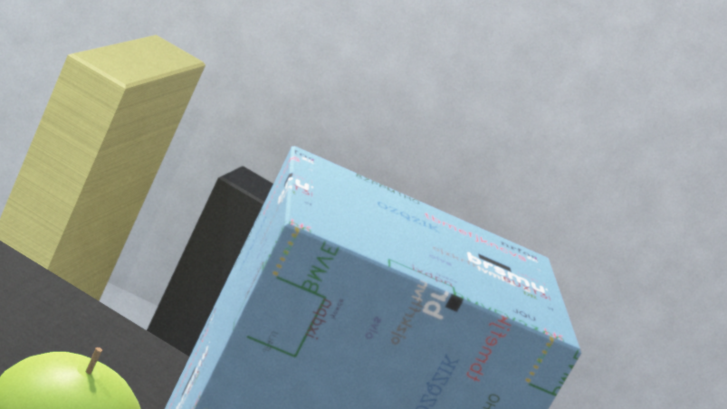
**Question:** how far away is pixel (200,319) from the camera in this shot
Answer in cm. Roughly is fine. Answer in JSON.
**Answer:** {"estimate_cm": 239}

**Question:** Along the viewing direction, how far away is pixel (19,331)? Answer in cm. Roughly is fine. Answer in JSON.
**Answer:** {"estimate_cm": 62}

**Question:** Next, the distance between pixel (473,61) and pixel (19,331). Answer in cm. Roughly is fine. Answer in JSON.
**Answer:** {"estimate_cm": 193}

